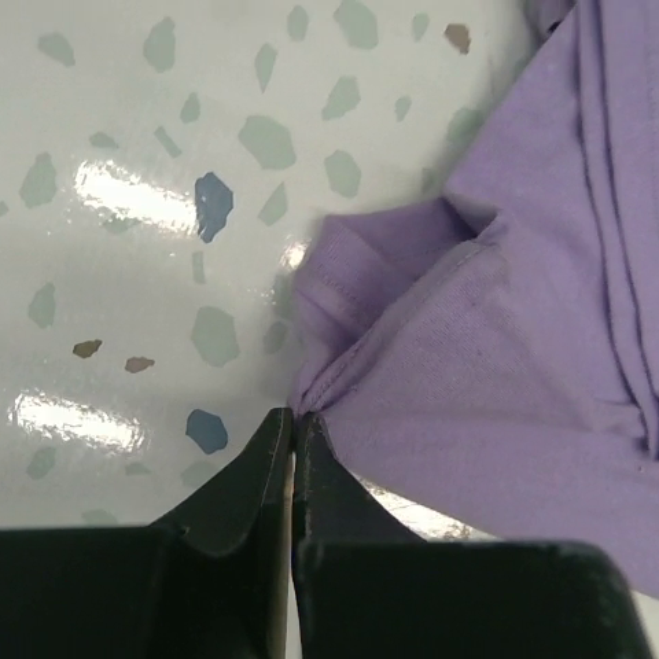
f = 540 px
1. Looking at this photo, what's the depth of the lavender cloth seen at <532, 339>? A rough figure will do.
7 in
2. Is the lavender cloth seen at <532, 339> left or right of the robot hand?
right
